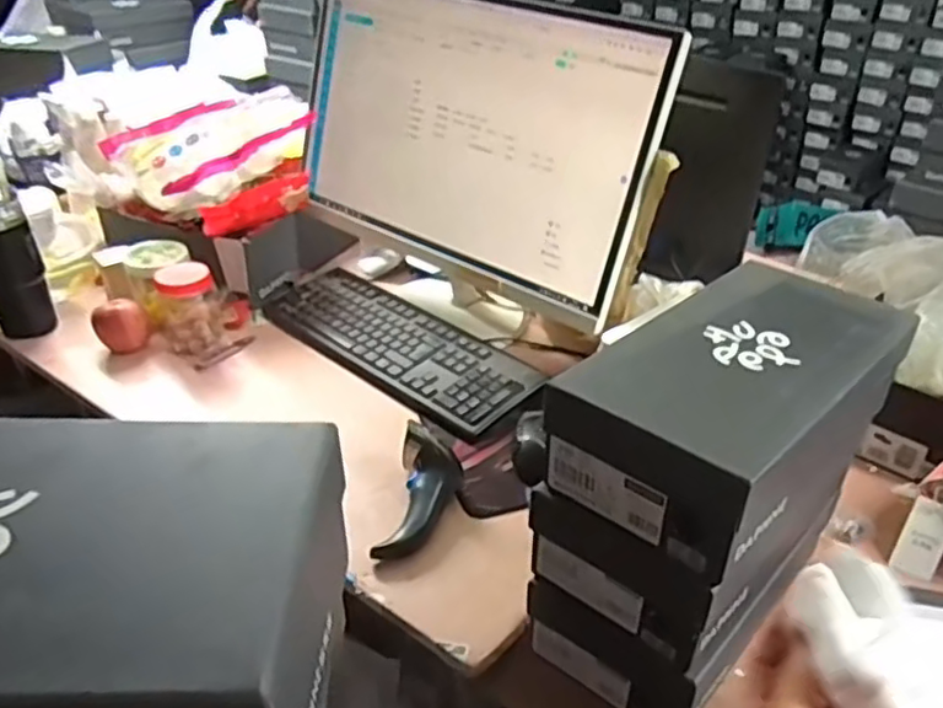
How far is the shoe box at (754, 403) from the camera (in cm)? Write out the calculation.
Endpoints: (797, 273), (641, 540)
Physical size ≈ 24.8 cm
Size in pixels = √((797 - 641)² + (540 - 273)²) = 309 px
Focal length ≈ 760 px
Depth = focal length × physical size / size in pixels = 760 × 24.8 / 309 = 61.0 cm
